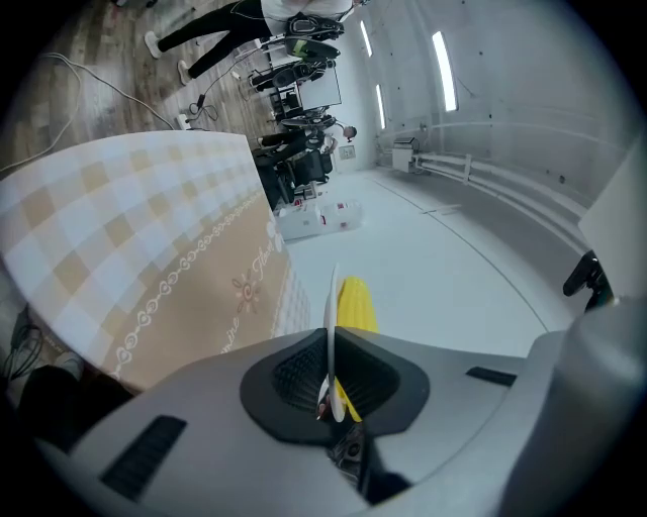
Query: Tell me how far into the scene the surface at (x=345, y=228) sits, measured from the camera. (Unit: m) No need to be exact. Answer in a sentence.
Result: The camera is separated from the surface at (x=345, y=228) by 1.7 m.
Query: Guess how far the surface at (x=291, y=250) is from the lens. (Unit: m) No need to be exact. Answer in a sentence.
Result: The surface at (x=291, y=250) has a depth from the camera of 1.5 m.
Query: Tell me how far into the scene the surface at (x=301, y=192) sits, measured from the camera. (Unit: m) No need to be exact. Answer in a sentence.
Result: The surface at (x=301, y=192) has a depth from the camera of 2.4 m.
